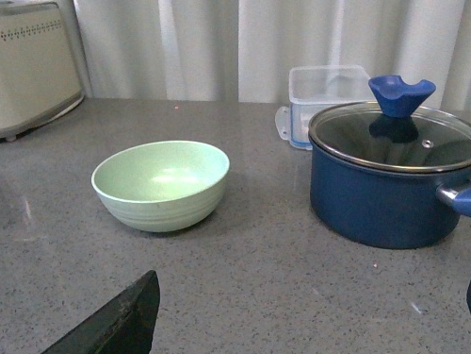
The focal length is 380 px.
With columns numbered from the right edge, is the column shift that would bring the green bowl at [158, 187] to the centre positive or negative?
1. positive
2. negative
2. negative
Say someone nudges the green bowl at [158, 187] straight toward the middle of the picture. Would it slide right or left?
1. left
2. right
2. right
